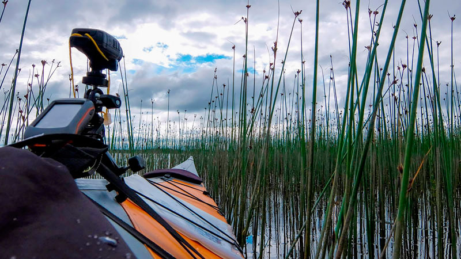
Estimate, in the real 3D scene, the distance from the gps device @ column 62, row 117 to the point at column 12, row 194. No need to be exact.
15 centimeters
quick q: the gps device under 30 centimeters from the cam? Yes or no?
no
I'd like the distance from the camera to the point at column 27, row 179. No need to be exact.
33 centimeters
The point at column 69, row 122 and the point at column 12, row 194: which of them is farther from the lens?
the point at column 69, row 122
How far would I have to move to get from the gps screen @ column 59, row 115 to the point at column 27, row 179 in a straight line? No need to be exact.
14 centimeters
Tell me the distance between the camera and the gps screen. No need to be exact.
45 centimeters
How far into the scene is the point at column 49, row 186, counting from the camera? No need to be exact.
34 centimeters
